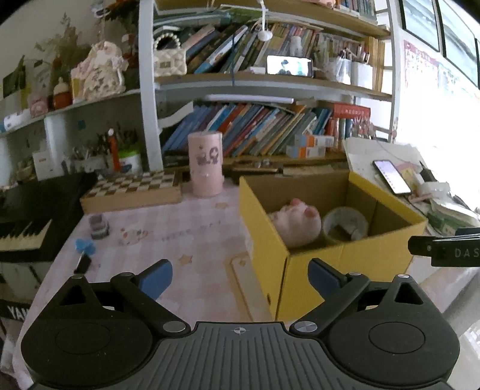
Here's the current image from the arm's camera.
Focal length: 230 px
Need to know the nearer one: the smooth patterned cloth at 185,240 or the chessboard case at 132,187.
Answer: the smooth patterned cloth
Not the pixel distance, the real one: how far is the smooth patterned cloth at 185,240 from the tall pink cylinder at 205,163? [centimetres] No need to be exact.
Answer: approximately 21 cm
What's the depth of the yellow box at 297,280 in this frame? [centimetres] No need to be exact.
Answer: approximately 22 cm
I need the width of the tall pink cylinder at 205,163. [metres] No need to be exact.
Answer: approximately 0.09 m
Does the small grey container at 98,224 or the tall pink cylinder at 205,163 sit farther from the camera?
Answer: the tall pink cylinder
